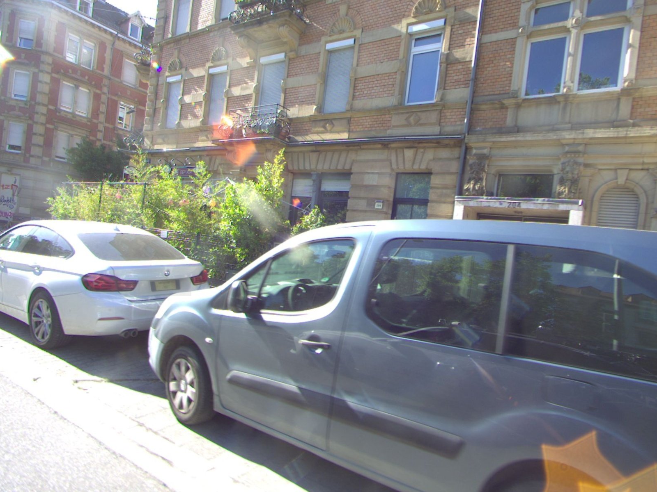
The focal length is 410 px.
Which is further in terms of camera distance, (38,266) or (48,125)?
(48,125)

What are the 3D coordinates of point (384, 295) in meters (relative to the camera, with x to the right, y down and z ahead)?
(0.34, 0.28, 2.37)

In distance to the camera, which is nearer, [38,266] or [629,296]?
[629,296]

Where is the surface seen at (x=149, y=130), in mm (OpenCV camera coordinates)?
(-7694, -4774, 18026)

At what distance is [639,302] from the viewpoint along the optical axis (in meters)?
2.21

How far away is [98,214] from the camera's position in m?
13.8

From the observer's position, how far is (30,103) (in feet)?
97.5

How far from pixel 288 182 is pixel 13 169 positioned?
2659cm

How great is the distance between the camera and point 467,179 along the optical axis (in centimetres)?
986

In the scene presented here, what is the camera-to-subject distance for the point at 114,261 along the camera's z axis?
188 inches

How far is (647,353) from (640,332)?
0.61 feet

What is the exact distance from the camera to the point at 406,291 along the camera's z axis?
235 cm

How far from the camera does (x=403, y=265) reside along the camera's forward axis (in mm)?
2237

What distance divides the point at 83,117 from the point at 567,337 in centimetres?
3695

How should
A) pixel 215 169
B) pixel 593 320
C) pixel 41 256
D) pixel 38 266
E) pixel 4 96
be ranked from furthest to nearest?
pixel 4 96, pixel 215 169, pixel 41 256, pixel 38 266, pixel 593 320

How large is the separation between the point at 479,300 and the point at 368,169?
32.0 feet

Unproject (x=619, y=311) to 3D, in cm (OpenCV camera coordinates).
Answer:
(168, 36, 225)

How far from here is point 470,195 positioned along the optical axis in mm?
9415

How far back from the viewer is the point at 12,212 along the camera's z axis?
97.9 feet

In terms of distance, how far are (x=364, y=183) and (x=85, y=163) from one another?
2508cm

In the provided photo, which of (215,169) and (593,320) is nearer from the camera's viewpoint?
(593,320)

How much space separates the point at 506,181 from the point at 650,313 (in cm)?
1049

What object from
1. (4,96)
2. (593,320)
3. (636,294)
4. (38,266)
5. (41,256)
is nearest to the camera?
(593,320)
